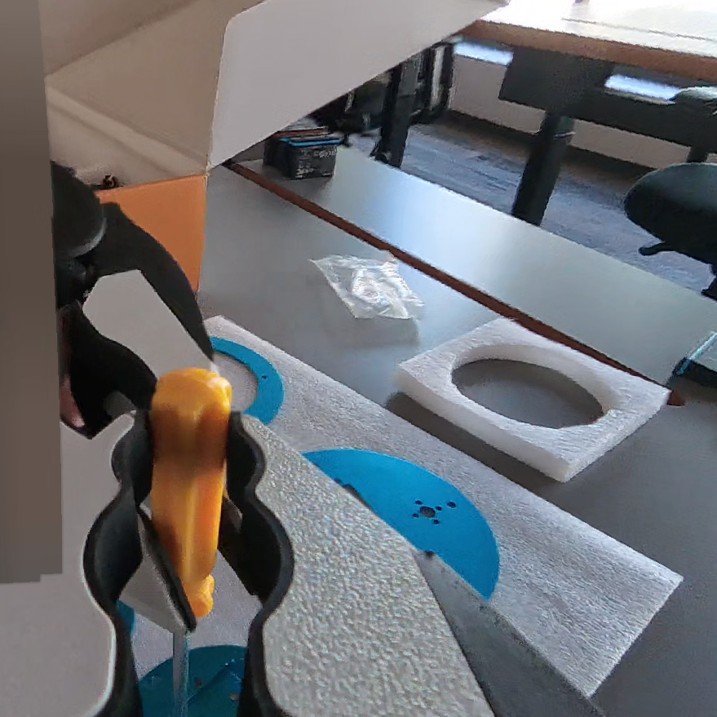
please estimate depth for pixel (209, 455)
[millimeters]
129 mm
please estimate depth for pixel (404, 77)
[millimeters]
2135 mm
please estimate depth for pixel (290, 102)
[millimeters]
500 mm
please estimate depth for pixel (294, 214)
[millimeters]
672 mm
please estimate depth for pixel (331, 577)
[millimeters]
88 mm
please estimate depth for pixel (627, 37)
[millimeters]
1410 mm
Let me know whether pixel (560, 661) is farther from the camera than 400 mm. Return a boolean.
false
